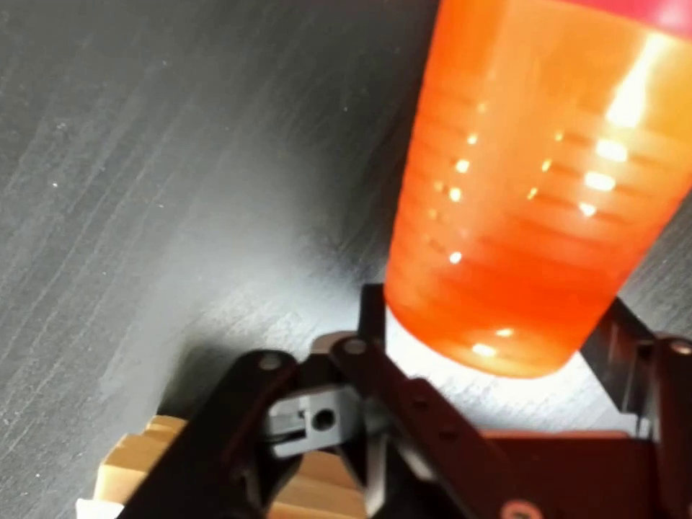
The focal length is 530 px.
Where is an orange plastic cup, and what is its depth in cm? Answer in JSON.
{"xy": [580, 107], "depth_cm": 9.8}
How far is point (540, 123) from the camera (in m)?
0.101
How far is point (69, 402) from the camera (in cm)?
18.7
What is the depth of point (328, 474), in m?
0.178
